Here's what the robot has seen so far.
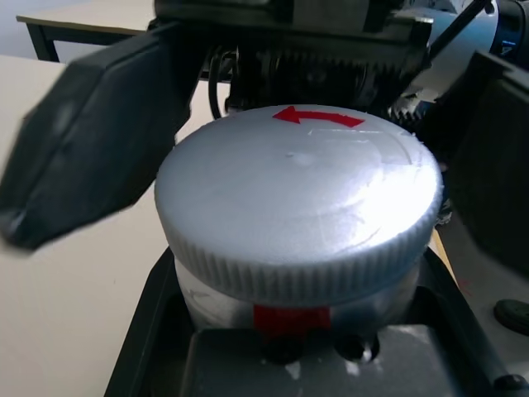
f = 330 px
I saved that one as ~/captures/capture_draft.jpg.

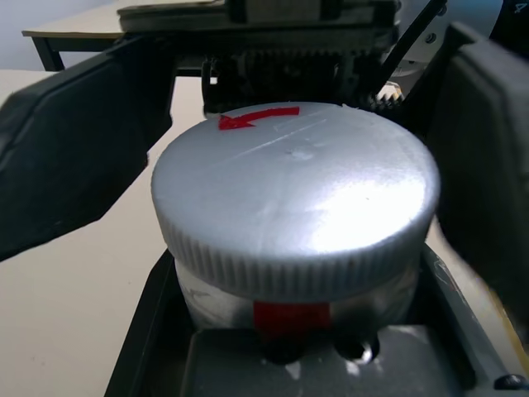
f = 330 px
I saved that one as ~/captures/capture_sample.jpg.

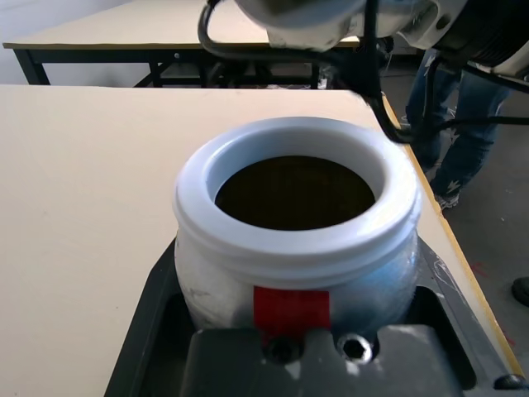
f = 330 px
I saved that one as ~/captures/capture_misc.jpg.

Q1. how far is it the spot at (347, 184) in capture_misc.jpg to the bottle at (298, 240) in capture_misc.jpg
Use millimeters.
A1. 38 millimetres

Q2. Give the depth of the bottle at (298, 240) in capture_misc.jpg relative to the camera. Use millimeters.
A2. 61 millimetres

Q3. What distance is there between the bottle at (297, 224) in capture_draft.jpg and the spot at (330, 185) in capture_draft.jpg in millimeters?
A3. 13 millimetres

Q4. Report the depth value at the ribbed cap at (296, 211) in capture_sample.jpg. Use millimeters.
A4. 62 millimetres

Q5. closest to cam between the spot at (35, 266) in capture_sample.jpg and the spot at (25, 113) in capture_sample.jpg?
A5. The spot at (25, 113) in capture_sample.jpg

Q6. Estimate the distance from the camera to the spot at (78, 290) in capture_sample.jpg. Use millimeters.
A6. 250 millimetres

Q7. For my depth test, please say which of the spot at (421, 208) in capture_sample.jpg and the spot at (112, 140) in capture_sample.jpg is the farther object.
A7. The spot at (112, 140) in capture_sample.jpg

